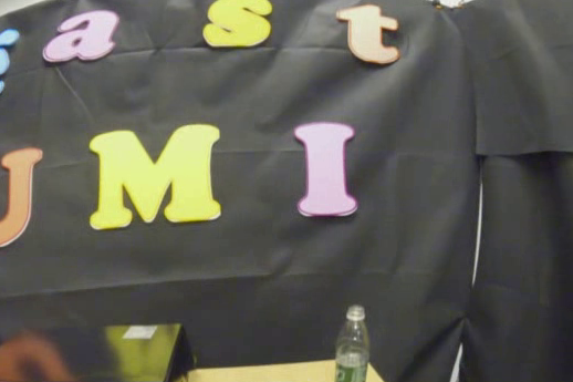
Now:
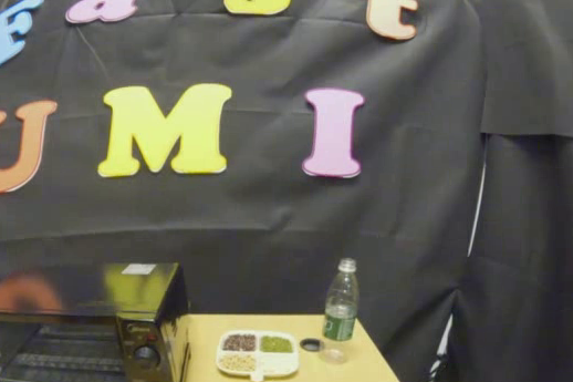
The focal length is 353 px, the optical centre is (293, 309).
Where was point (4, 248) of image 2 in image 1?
[2, 306]
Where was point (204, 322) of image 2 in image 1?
[211, 378]
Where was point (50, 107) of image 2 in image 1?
[35, 155]
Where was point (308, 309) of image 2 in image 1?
[316, 355]
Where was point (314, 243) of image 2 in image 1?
[316, 285]
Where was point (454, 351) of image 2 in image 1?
[466, 380]
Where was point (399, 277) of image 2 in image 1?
[406, 311]
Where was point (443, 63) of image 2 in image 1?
[429, 85]
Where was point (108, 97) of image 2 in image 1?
[94, 143]
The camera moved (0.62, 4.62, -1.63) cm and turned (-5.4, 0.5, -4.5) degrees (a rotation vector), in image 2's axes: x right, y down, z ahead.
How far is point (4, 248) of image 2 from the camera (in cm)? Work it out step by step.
Match in image 1: (2, 306)
Lens distortion: too large to triangulate
Depth by eye ≈ 75.8 cm
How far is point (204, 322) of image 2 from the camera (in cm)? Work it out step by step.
Match in image 1: (211, 378)
Lens distortion: too large to triangulate
Depth by eye ≈ 81.8 cm
